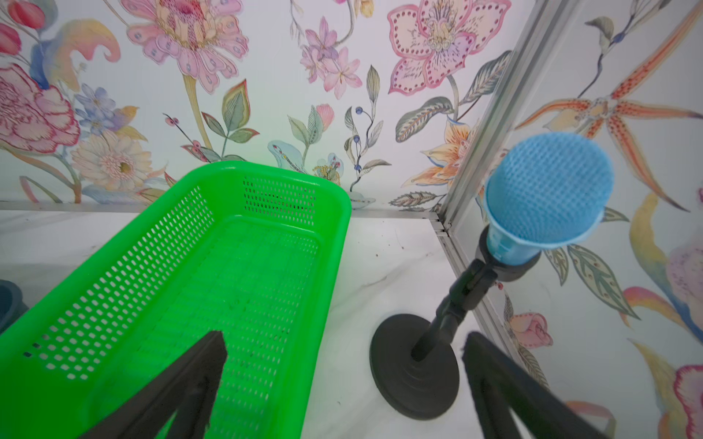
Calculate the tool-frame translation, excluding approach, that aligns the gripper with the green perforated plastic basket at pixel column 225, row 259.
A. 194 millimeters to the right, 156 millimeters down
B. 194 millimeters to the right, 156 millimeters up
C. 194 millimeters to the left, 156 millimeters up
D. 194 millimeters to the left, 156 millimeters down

D

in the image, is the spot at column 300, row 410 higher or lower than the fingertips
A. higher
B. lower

B

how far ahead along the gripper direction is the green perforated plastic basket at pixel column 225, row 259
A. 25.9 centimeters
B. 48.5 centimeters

A

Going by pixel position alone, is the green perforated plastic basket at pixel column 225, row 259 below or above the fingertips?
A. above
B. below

A

